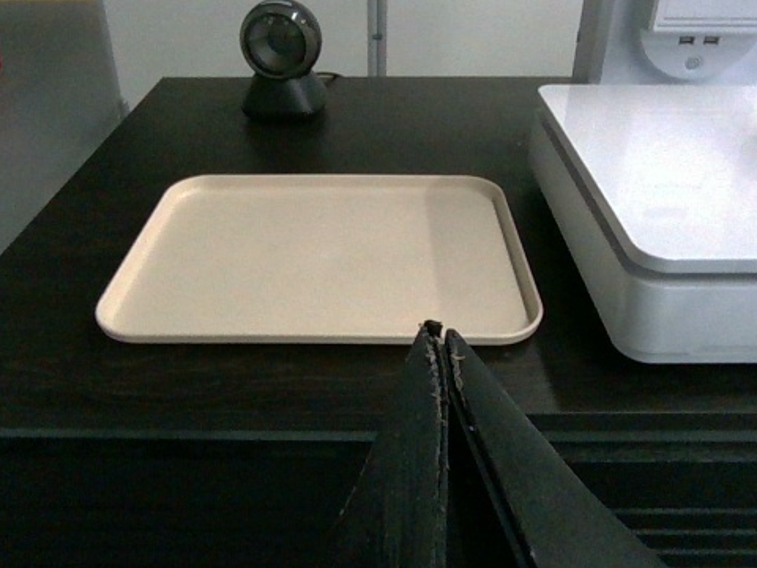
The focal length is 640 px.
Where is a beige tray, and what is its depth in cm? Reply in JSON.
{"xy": [286, 256], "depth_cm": 50.2}
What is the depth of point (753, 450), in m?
0.377
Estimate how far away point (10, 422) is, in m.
0.377
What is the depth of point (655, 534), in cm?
40.3
